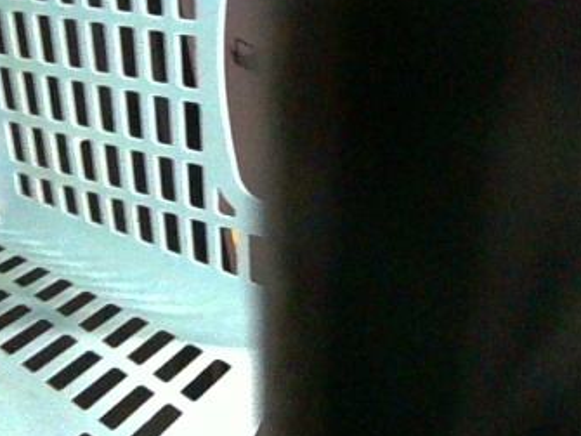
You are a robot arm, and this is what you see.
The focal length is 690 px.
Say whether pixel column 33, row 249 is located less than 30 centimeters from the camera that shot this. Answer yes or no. No
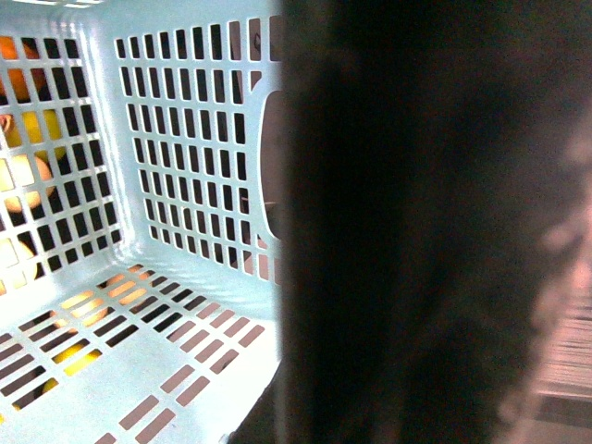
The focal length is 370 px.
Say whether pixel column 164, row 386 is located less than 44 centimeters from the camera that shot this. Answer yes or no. Yes
